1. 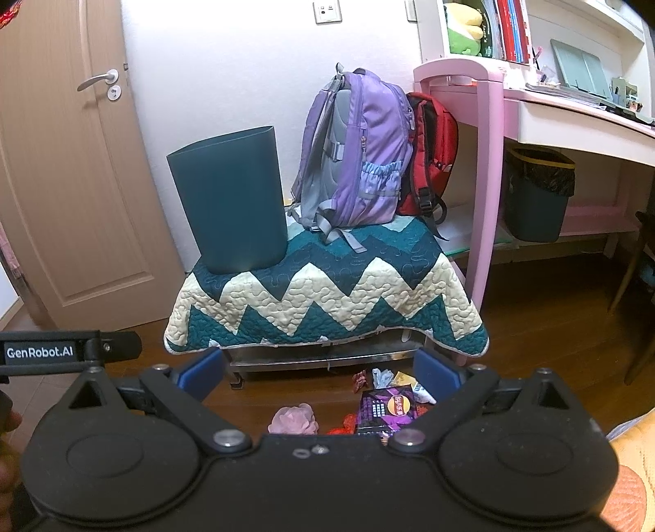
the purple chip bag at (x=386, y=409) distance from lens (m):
0.652
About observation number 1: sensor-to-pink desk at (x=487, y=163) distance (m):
0.491
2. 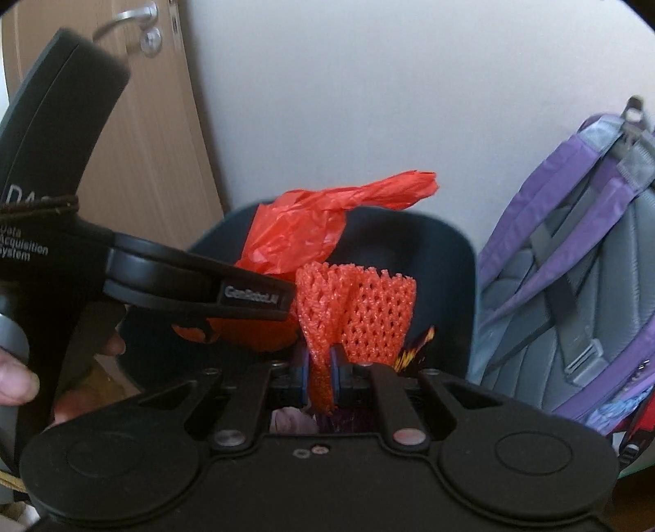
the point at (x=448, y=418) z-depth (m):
0.063
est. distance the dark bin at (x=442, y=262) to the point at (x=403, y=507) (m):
0.231
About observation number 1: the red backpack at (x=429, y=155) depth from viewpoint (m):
0.703
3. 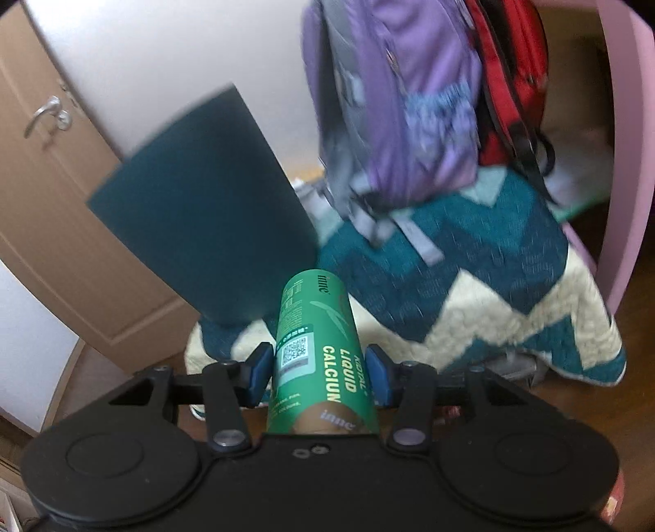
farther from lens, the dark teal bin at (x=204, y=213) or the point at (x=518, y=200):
point at (x=518, y=200)
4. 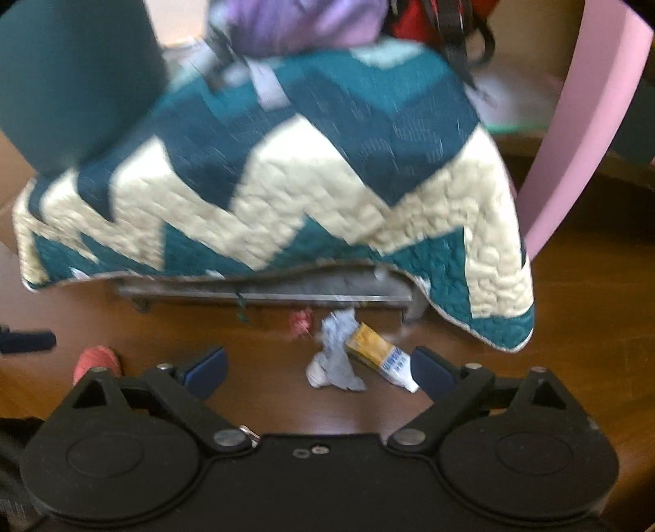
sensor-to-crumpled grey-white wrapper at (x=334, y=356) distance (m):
0.458
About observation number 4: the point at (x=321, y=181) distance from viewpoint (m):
0.224
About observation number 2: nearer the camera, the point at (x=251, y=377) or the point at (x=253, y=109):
point at (x=251, y=377)
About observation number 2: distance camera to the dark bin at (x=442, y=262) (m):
0.245
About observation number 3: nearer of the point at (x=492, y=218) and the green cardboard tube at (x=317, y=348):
green cardboard tube at (x=317, y=348)
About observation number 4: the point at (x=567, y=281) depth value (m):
0.511
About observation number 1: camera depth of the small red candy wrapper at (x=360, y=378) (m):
0.806
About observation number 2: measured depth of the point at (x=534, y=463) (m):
0.040
